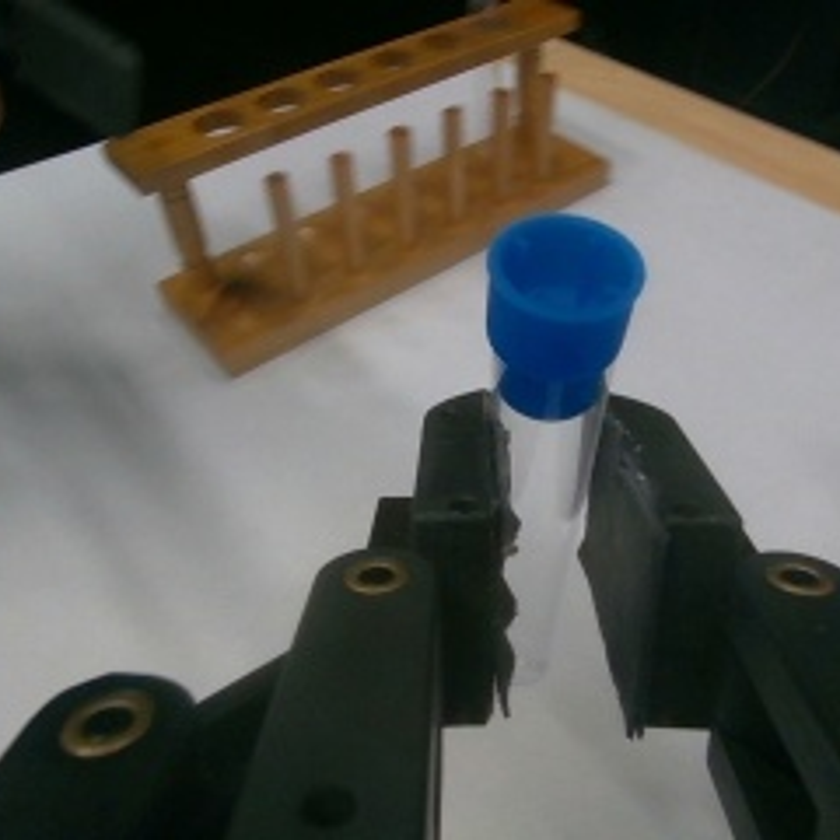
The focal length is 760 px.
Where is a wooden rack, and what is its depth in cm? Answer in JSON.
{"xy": [260, 295], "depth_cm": 34.5}
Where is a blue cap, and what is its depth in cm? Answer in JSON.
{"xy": [565, 260], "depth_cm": 6.7}
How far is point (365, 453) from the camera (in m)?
0.300
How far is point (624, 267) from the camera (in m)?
0.065
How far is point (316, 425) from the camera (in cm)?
31.0
